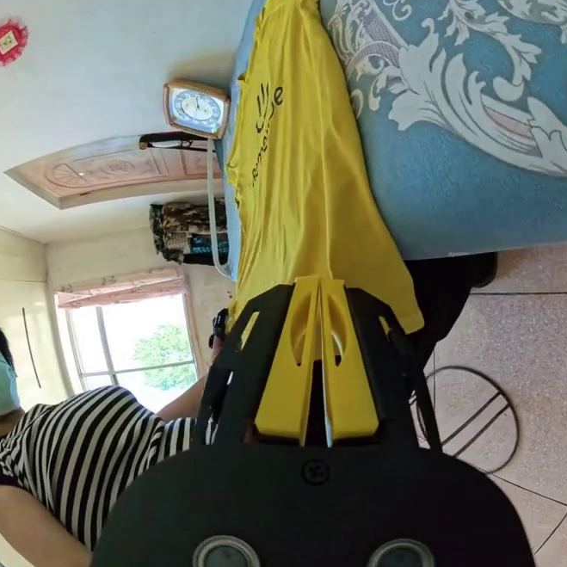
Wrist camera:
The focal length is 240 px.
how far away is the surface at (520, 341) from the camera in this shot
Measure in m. Roughly 0.447 m.
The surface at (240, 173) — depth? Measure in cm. It's roughly 79.1 cm from the lens.
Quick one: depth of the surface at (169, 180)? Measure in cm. Maybe 223.9 cm.
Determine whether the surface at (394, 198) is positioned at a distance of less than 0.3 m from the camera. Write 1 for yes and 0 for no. 1
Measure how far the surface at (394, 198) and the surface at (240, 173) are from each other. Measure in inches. Somewhere around 28.8 in.
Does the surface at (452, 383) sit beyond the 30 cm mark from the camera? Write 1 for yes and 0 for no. 1
